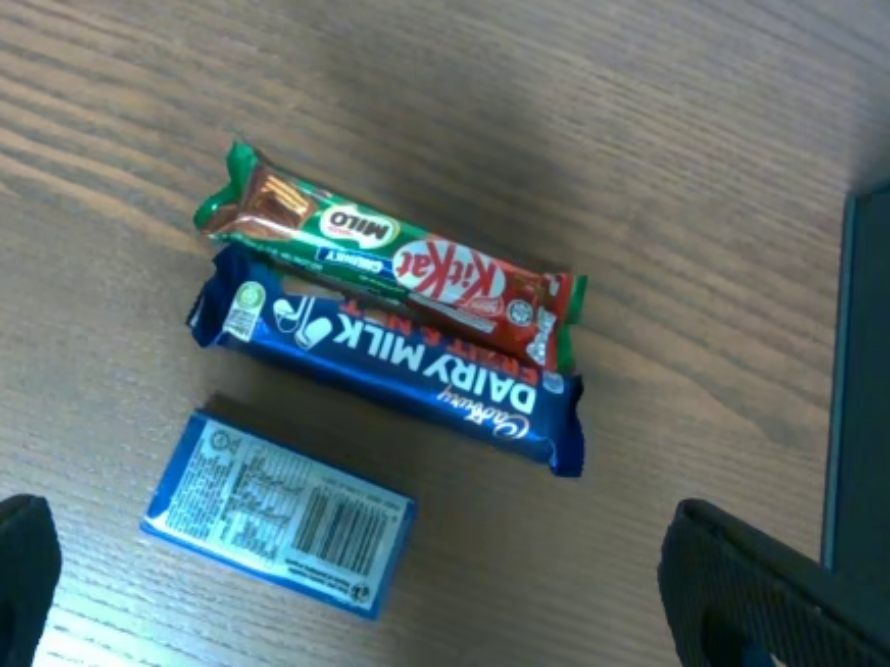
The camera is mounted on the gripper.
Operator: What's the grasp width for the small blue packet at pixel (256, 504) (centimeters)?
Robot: 4 cm
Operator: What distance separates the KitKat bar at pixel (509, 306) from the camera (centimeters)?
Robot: 23 cm
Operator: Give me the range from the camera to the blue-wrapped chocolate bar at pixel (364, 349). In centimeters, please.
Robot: 22 cm
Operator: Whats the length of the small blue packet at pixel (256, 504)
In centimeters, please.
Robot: 7 cm
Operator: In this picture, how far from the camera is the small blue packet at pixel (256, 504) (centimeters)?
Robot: 20 cm
